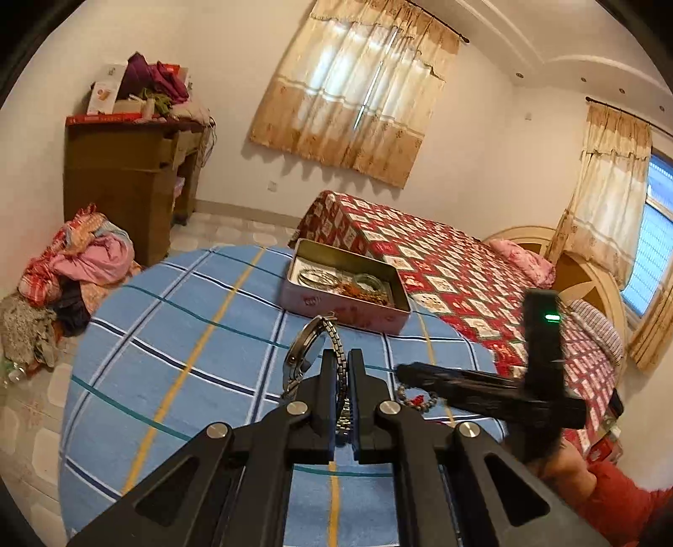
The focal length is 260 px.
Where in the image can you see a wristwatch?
(313, 351)

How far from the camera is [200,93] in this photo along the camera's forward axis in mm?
1365

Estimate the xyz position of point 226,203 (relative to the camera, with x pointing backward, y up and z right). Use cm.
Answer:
(-202.6, 75.2, -98.0)

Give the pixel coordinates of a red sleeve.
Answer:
[614,500]

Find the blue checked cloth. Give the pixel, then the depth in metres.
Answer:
(176,336), 0.241 metres

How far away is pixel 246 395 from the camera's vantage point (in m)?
0.227

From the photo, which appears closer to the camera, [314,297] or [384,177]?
[314,297]

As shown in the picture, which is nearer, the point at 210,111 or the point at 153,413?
the point at 153,413

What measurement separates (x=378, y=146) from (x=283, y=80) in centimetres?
101.0

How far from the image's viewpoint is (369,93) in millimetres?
1716

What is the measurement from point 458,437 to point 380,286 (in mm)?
429

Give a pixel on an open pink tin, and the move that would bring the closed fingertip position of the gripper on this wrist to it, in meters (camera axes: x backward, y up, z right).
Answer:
(348,311), offset (-0.243, 0.004, 0.013)

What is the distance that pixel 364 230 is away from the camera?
899mm

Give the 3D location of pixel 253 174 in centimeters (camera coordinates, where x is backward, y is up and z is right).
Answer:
(-194.8, 97.1, -72.6)

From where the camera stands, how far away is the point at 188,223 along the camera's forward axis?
171.8cm

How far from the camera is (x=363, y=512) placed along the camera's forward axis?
153mm

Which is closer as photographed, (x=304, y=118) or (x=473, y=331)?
(x=473, y=331)

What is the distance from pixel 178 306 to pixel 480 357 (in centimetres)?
45.9

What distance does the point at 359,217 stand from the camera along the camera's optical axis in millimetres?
1037

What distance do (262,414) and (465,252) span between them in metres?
1.351

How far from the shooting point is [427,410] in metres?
0.282
